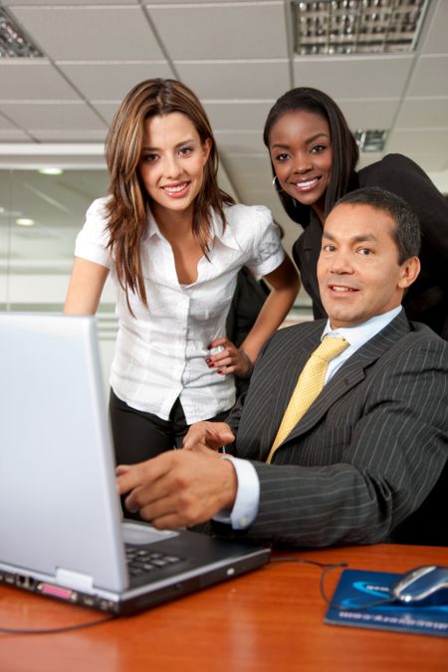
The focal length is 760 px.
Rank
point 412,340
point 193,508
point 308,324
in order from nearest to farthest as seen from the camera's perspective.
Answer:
point 193,508 < point 412,340 < point 308,324

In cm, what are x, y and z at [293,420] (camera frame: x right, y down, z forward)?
(13, 17, 148)

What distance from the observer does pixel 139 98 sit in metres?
1.86

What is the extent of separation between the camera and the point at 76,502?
29.0 inches

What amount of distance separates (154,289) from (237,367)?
0.33 m

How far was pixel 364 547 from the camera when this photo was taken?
108 cm

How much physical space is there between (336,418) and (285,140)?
3.73 ft

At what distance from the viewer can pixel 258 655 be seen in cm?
71

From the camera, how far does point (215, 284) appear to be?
6.71 ft

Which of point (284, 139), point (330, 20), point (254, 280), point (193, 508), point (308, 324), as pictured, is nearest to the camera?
point (193, 508)

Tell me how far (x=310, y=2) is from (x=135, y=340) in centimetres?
259

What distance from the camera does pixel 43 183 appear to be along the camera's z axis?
20.3 ft

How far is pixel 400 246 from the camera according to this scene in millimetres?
1559

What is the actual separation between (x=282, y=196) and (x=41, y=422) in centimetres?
175

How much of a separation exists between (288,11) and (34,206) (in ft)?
9.84

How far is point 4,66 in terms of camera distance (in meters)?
4.66

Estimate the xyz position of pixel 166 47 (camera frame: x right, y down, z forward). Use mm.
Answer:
(-322, -1622, 4250)

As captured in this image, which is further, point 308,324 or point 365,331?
point 308,324

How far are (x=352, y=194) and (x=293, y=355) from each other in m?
0.37

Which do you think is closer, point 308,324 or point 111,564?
point 111,564

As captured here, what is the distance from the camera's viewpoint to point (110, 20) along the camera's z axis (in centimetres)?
392

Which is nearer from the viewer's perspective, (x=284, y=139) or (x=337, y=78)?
(x=284, y=139)

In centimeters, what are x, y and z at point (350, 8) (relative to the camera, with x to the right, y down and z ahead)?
(67, -173, 400)
